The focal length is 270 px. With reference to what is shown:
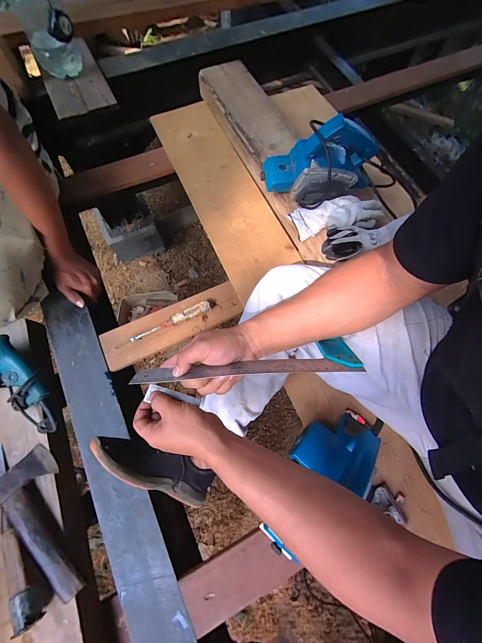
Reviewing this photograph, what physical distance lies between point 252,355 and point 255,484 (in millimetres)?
153

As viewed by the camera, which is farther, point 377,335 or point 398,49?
point 398,49

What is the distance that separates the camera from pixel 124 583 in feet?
1.575

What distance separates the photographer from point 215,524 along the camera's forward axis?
1300 mm

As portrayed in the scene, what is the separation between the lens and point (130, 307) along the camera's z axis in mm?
1554

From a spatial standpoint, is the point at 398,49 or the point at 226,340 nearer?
the point at 226,340

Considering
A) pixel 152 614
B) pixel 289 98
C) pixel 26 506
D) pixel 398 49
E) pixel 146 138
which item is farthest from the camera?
pixel 398 49

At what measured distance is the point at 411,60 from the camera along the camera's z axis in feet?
5.375

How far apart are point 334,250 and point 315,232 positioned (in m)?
0.063

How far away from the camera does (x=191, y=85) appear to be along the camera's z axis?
1125 millimetres

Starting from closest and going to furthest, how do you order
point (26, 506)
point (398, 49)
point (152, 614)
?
point (152, 614) → point (26, 506) → point (398, 49)

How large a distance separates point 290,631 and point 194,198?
177.9 cm

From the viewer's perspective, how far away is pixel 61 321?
62.6 centimetres

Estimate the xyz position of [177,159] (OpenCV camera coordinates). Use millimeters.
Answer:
(-190, -485, 798)

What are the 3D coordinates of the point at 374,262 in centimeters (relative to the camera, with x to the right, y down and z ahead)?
(17.9, -7.9, 35.7)

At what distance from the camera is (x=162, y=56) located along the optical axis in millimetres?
957

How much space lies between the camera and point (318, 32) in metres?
1.169

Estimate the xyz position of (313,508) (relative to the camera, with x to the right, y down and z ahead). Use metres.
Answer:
(0.077, 0.197, 0.281)

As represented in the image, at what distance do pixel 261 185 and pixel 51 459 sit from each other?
2.765ft

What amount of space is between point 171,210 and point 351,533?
205.3 centimetres

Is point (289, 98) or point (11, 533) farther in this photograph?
point (289, 98)

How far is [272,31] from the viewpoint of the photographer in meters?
1.106

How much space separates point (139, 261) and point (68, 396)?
129.5 cm
